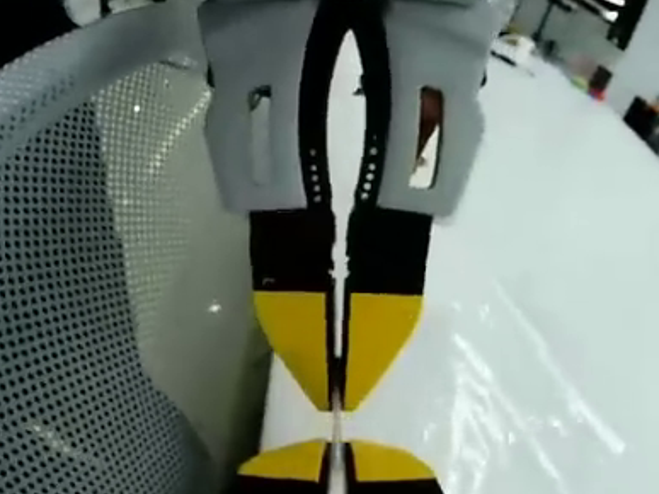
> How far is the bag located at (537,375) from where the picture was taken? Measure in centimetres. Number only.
20.7
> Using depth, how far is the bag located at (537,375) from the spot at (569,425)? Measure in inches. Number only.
1.8
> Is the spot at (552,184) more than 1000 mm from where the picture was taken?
No
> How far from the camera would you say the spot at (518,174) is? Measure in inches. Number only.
15.4
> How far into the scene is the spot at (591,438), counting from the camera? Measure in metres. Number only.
0.177
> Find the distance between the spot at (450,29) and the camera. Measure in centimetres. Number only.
6.9
